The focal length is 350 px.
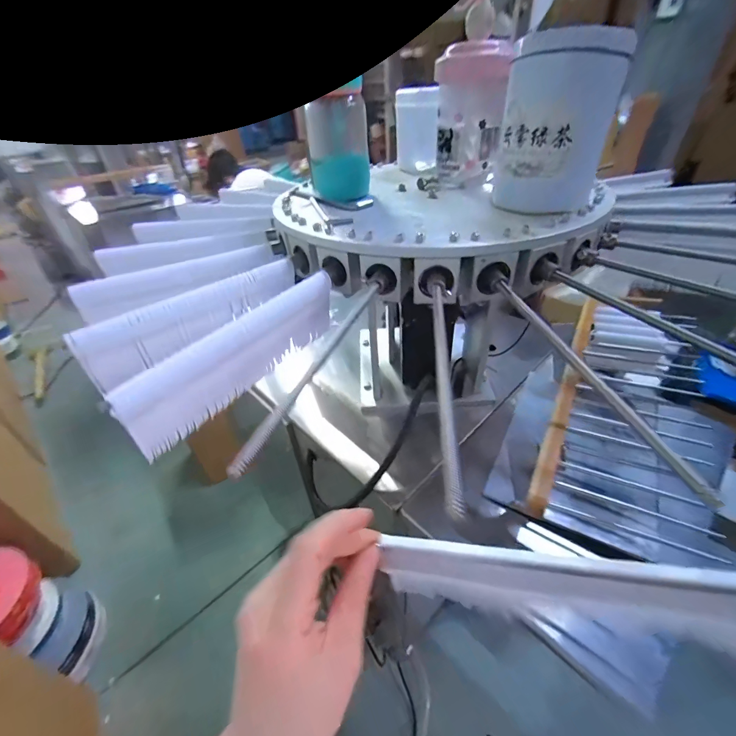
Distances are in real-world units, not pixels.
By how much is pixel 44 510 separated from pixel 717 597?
6.598 ft

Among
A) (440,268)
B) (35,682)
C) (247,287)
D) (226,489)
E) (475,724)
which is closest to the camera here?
(440,268)

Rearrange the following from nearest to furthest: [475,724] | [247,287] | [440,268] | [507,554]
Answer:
1. [507,554]
2. [440,268]
3. [247,287]
4. [475,724]

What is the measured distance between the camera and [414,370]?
643mm

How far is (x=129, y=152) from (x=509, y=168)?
2630 millimetres

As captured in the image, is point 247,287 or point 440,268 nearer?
point 440,268

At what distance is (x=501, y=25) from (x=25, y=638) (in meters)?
1.92

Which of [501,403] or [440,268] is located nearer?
[440,268]

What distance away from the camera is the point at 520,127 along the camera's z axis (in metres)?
0.33

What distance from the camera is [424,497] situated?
1.671 feet

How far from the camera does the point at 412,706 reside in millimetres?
1028

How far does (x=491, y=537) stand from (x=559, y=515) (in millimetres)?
90

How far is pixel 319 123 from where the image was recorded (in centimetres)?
43.7

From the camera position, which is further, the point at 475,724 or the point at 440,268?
the point at 475,724

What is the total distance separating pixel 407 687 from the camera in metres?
1.05

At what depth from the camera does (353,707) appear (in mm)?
1013

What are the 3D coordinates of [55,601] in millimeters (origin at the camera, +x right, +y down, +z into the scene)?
(-990, 741, 1115)

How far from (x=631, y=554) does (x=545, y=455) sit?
0.17m

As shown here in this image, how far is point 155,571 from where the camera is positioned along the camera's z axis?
1389 millimetres

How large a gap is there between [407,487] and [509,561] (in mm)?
319

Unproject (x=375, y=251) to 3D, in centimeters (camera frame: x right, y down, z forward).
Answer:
(0.7, -10.8, 32.6)

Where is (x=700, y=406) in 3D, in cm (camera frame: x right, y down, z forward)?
(137.9, 16.1, 145.9)

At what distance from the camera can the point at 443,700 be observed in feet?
3.39
